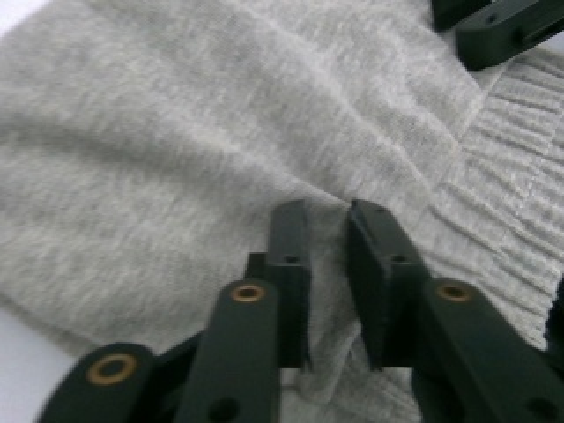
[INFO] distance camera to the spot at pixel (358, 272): 3.4in
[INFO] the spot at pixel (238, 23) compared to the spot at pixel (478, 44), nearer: the spot at pixel (238, 23)
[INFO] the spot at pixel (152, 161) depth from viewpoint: 3.6in
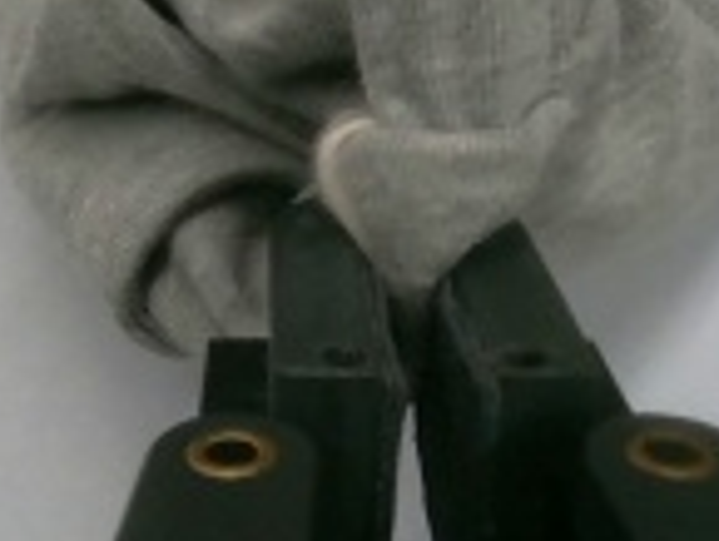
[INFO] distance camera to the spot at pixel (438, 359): 3.7in
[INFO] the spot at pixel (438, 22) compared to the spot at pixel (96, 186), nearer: the spot at pixel (438, 22)
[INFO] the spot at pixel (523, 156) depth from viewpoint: 3.9in
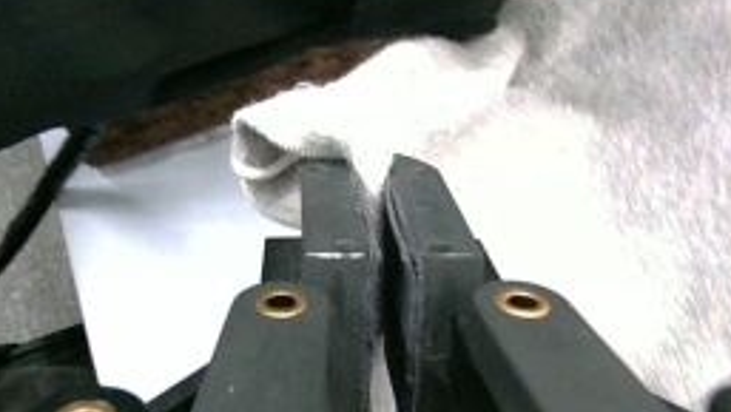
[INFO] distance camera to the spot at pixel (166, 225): 10.7in
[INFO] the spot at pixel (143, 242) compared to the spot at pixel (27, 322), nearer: the spot at pixel (143, 242)
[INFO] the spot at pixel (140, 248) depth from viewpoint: 10.4in
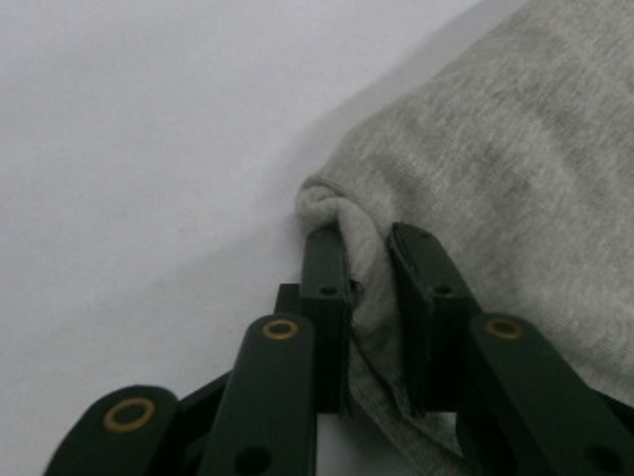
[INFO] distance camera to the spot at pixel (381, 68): 5.6in
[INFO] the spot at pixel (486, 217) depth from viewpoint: 3.9in
